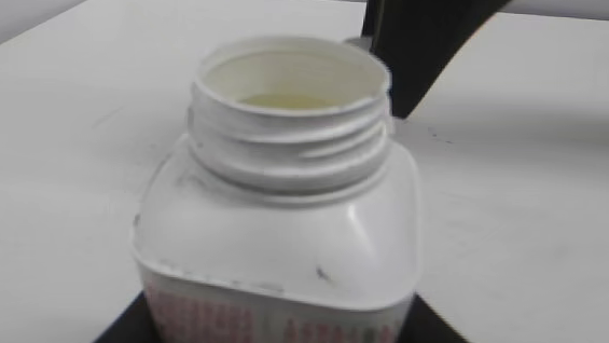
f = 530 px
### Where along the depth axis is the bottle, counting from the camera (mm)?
90 mm

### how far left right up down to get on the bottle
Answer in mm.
1 mm to the left / 34 mm up

